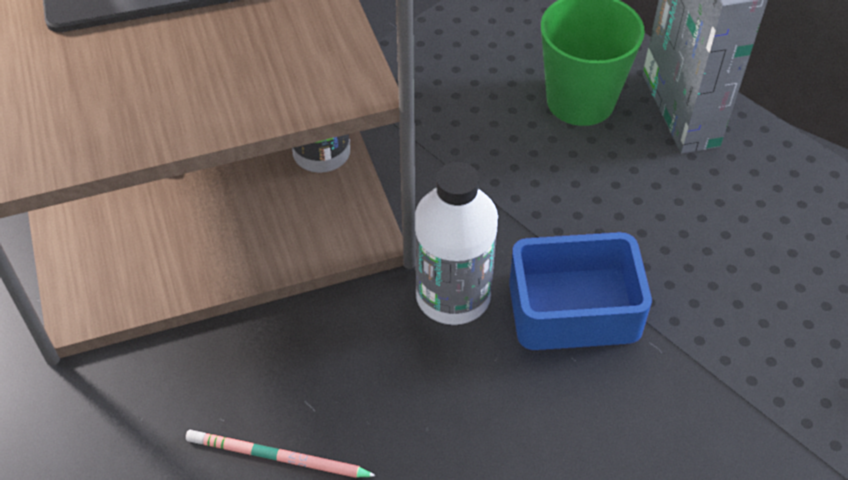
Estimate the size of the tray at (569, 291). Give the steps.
True span ≈ 10.5 cm
Edge pixels: (511, 295), (648, 286)
Span in pixels = √((648 - 511)² + (295 - 286)²) = 137 px
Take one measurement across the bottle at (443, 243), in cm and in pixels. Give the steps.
True span ≈ 5.9 cm
Edge pixels: (415, 243), (495, 243)
Span in pixels = 495 - 415 = 80 px
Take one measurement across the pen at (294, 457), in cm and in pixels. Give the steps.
True span ≈ 14.1 cm
Edge pixels: (186, 435), (374, 475)
Span in pixels = √((374 - 186)² + (475 - 435)²) = 192 px
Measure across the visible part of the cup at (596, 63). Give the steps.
True span ≈ 7.5 cm
Edge pixels: (544, 63), (632, 63)
Span in pixels = 632 - 544 = 88 px
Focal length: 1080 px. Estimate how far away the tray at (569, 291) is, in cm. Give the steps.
Distance from the camera = focal length × true span / span in pixels = 1080 × 10.5 / 137 = 82.8 cm
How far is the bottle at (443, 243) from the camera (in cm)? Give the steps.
Distance from the camera = focal length × true span / span in pixels = 1080 × 5.9 / 80 = 79.7 cm
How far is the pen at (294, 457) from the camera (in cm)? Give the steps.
Distance from the camera = focal length × true span / span in pixels = 1080 × 14.1 / 192 = 79.3 cm
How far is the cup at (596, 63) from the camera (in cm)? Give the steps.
Distance from the camera = focal length × true span / span in pixels = 1080 × 7.5 / 88 = 92.0 cm
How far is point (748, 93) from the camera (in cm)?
131.8
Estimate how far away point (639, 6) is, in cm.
132.4
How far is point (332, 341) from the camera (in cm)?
84.4
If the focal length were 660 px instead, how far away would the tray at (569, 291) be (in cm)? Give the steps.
Distance from the camera = focal length × true span / span in pixels = 660 × 10.5 / 137 = 50.6 cm
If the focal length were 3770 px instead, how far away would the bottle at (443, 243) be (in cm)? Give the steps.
Distance from the camera = focal length × true span / span in pixels = 3770 × 5.9 / 80 = 278.0 cm
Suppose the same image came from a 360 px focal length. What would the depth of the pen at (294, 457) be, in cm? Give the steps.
Distance from the camera = focal length × true span / span in pixels = 360 × 14.1 / 192 = 26.4 cm
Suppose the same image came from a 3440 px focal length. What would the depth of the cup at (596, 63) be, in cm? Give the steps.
Distance from the camera = focal length × true span / span in pixels = 3440 × 7.5 / 88 = 293.2 cm
